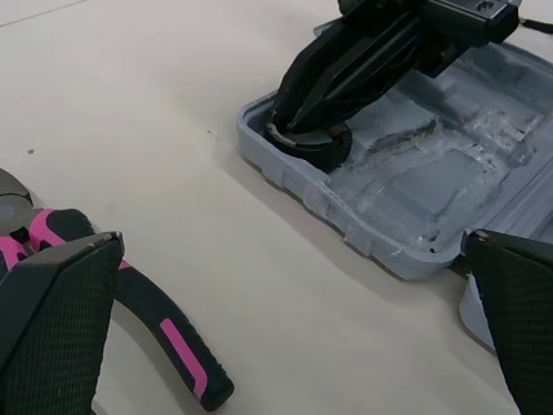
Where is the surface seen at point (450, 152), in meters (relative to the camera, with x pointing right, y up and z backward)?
(0.091, 0.029, -0.268)

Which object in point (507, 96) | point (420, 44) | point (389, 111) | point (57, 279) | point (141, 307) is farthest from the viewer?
point (507, 96)

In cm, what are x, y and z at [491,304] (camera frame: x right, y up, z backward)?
(4.0, -1.8, -9.5)

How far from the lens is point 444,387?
0.183 metres

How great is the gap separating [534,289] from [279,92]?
18.4 centimetres

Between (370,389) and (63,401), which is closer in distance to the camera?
(63,401)

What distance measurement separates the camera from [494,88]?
1.046 feet

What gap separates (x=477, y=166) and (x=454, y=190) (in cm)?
2.5

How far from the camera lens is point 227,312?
0.634 feet

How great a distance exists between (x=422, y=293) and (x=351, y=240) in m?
0.036

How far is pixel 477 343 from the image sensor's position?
19.7cm

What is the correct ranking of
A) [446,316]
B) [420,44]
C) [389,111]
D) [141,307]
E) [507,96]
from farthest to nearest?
[507,96] > [389,111] > [420,44] > [446,316] > [141,307]

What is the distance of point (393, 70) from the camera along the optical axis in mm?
233

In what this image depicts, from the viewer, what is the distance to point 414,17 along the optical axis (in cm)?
22.7

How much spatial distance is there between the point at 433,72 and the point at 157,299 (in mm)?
169

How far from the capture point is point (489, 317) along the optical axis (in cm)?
9.6

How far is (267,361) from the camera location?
0.596 feet

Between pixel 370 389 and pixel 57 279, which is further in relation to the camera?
pixel 370 389

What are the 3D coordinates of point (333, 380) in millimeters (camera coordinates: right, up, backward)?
(20, -61, -180)

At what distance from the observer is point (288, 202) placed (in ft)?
0.778

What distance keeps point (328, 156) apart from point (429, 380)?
0.107 metres

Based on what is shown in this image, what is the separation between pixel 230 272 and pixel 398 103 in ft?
0.463

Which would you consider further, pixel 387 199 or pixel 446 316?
pixel 387 199
